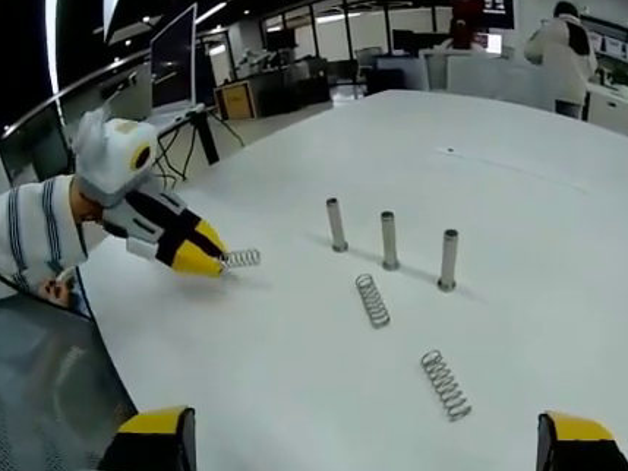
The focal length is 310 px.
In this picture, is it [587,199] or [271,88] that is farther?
[271,88]

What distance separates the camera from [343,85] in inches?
200.95

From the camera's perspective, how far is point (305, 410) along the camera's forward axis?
7.57 inches

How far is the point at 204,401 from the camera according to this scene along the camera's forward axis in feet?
0.70

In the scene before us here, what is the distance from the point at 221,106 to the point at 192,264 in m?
5.71

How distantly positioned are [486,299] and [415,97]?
94.2cm

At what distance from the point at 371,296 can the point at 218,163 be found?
22.78 inches

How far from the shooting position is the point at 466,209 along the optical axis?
0.35 meters

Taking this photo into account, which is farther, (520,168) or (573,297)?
(520,168)

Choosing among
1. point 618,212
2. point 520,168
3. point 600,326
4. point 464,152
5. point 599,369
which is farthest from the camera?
point 464,152

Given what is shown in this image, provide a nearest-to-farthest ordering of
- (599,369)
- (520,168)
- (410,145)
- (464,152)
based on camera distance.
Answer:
(599,369), (520,168), (464,152), (410,145)

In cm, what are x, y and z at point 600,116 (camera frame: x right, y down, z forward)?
(234.5, -118.0, 165.9)

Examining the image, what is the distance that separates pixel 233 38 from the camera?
513.8cm

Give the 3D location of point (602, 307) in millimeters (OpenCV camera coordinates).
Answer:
(261, 56, 187)

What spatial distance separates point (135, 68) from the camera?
4.68m

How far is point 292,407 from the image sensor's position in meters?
0.20

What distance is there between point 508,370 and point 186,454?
0.691 feet

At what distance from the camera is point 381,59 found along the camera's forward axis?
14.463 ft

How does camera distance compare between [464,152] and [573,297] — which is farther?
[464,152]

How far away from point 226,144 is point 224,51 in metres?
2.96

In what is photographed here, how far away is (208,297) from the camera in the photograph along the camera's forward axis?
0.32 metres

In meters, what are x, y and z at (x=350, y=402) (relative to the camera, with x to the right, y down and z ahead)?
(0.023, 0.114, 0.190)

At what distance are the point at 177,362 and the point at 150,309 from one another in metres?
0.10
